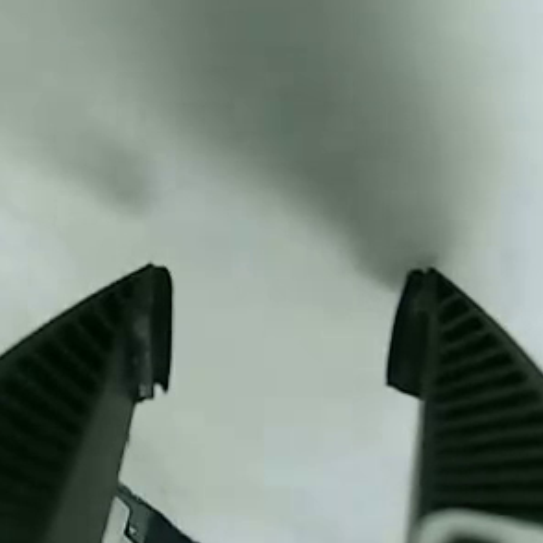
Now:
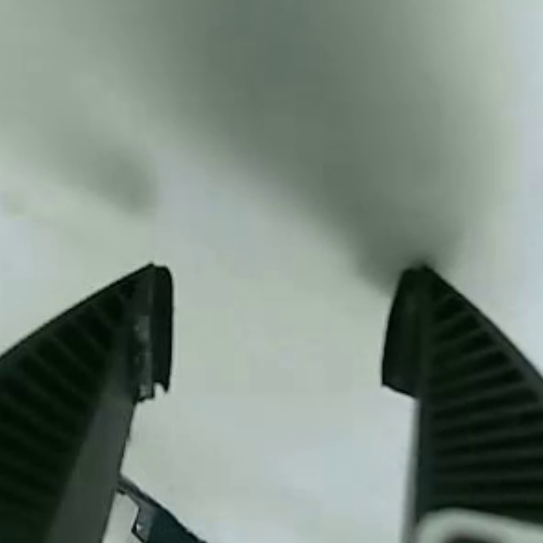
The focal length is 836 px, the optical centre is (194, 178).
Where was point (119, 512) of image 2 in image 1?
[114, 514]
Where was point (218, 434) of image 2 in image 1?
[199, 427]
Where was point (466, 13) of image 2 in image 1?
out of view
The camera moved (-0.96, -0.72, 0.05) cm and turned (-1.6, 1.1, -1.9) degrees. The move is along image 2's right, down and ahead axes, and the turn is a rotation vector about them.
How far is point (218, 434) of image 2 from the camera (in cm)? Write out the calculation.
Same point in image 1: (199, 427)
Lens distortion: small
With the camera's turn undone = (199, 427) rotated by (1.6, -1.1, 1.9) degrees = (175, 402)
Disparity in x = 175 - 218 = -43 px
Pixels from centre = 175 - 194 = -19 px
Depth = (focal length * move right - pixels from centre * move ahead) / disparity = (836 * (-0.96) - (-19) * 0.05) / (-43) = (-802.56 - (-0.95)) / (-43) = -801.61 / (-43) = 18.6 cm
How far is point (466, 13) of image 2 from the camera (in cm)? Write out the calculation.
Same point in image 1: out of view, so can't triangulate
Depth: about 8.7 cm
